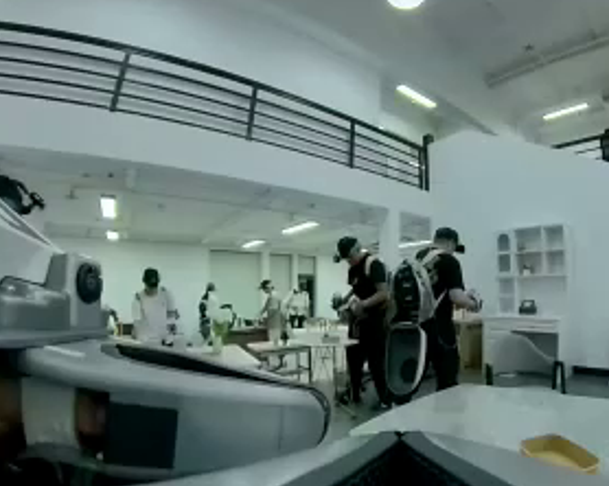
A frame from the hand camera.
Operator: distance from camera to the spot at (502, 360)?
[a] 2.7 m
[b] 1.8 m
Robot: [b]
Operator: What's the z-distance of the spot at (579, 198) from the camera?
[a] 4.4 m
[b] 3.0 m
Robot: [b]
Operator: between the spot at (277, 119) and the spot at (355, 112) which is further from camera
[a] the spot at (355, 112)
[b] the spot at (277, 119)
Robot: [a]
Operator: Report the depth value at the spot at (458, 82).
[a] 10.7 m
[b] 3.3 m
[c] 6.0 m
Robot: [c]
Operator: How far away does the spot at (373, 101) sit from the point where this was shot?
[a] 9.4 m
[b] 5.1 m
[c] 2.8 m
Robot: [b]
